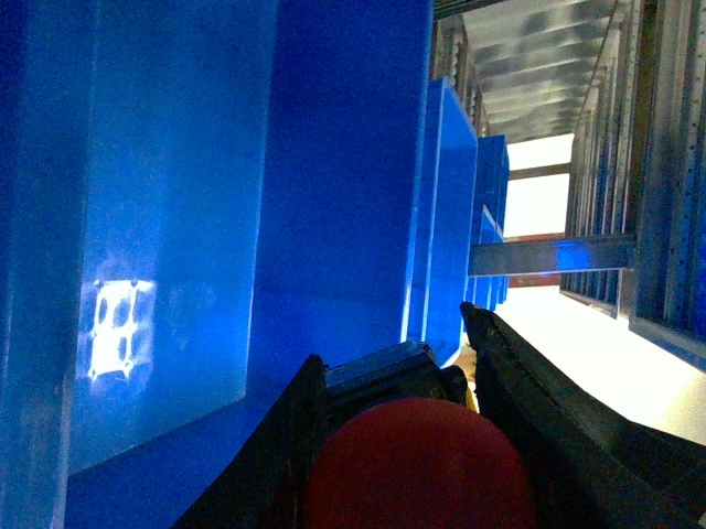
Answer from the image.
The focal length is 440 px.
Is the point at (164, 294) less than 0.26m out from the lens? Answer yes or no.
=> no
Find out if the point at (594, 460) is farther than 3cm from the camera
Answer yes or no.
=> yes
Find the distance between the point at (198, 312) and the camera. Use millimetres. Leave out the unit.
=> 408
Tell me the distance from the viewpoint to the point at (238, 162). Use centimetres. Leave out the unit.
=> 44.9
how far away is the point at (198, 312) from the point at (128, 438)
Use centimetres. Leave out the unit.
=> 11.8
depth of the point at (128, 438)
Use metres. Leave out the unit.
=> 0.344
